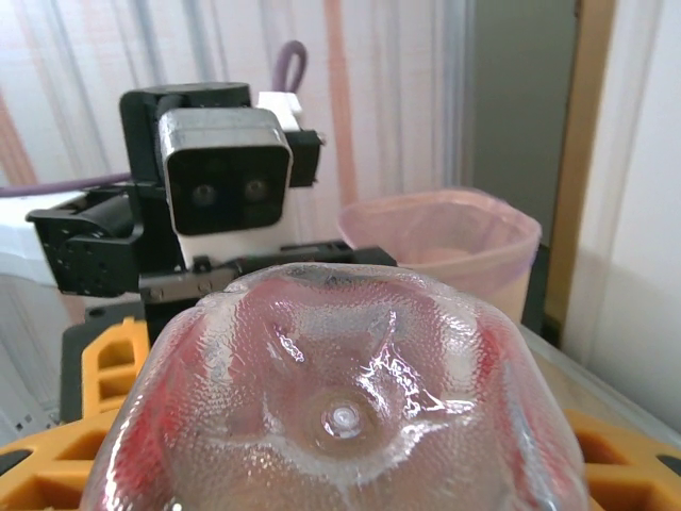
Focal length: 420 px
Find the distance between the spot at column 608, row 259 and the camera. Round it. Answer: The spot at column 608, row 259 sits about 70 centimeters away.
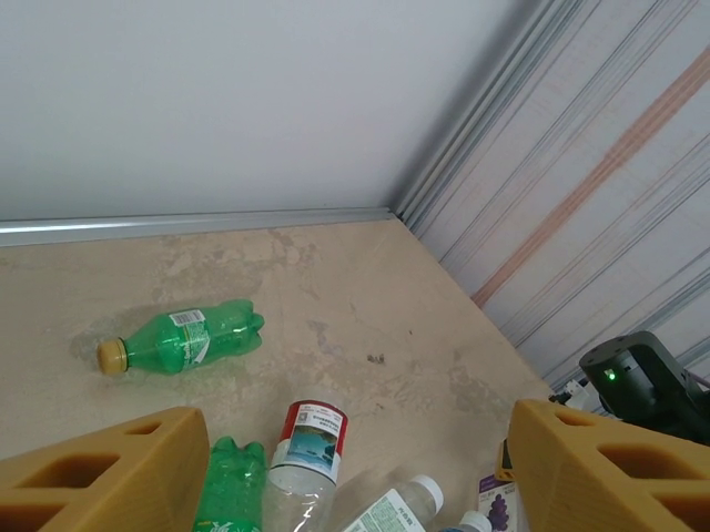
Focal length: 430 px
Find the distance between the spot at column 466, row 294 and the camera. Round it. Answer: The spot at column 466, row 294 sits about 93 centimeters away.
